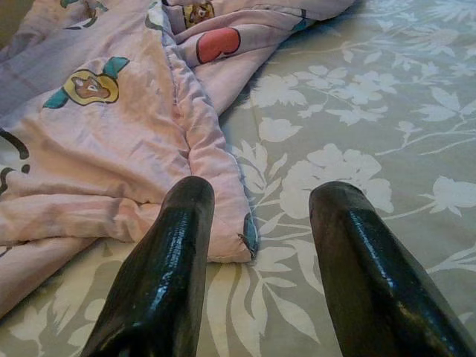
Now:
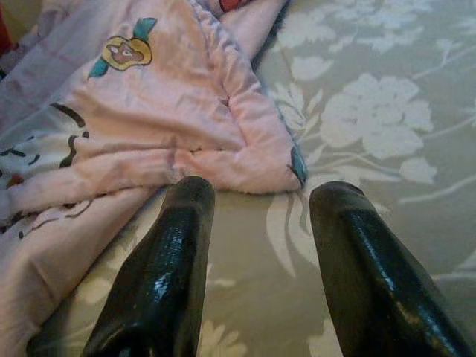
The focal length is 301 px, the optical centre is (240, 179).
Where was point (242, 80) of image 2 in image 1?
[207, 134]
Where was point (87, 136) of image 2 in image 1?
[26, 170]
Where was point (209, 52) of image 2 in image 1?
[176, 100]
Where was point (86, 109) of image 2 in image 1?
[33, 140]
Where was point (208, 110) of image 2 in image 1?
[165, 160]
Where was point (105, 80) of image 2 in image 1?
[61, 113]
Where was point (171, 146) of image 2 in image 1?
[117, 194]
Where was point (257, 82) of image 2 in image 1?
[222, 138]
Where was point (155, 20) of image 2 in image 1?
[127, 60]
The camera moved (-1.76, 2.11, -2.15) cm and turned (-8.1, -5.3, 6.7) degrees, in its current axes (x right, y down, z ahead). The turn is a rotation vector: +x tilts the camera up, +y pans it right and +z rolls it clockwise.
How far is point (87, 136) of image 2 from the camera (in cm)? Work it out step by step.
In image 1: (26, 170)
Lens distortion: small
With the camera's turn undone = (26, 170) rotated by (8.1, 5.3, -6.7) degrees = (62, 151)
Shift in x = 62 - 87 = -25 px
Pixels from centre = 62 - 240 = -178 px
Depth = (focal length × move right - pixels from centre × move ahead) / shift = (301 × (-1.76) - (-178) × (-2.15)) / (-25) = (-529.76 - 382.7) / (-25) = -912.46 / (-25) = 36.5 cm
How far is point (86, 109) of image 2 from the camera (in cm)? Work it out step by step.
In image 1: (33, 140)
Lens distortion: small
With the camera's turn undone = (33, 140) rotated by (8.1, 5.3, -6.7) degrees = (62, 122)
Shift in x = 62 - 86 = -24 px
Pixels from centre = 62 - 240 = -178 px
Depth = (focal length × move right - pixels from centre × move ahead) / shift = (301 × (-1.76) - (-178) × (-2.15)) / (-24) = (-529.76 - 382.7) / (-24) = -912.46 / (-24) = 38.0 cm
